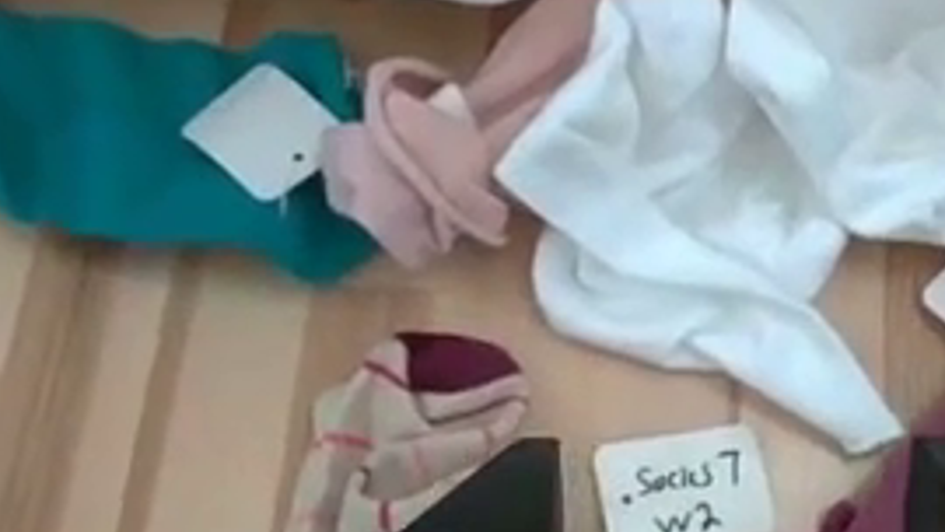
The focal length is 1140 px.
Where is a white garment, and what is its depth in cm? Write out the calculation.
Position in the image: (792, 113)
Edge pixels: (599, 3), (916, 240)
Apparent size = √((916 − 599)² + (240 − 3)²) = 396 px
Real size ≈ 11.7 cm
Depth = focal length × real size ÷ apparent size = 1140 × 11.7 ÷ 396 = 33.7 cm
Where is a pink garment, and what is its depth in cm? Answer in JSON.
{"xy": [411, 162], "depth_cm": 31.0}
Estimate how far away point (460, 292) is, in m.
0.348
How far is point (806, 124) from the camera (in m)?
0.329
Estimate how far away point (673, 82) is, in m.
0.333
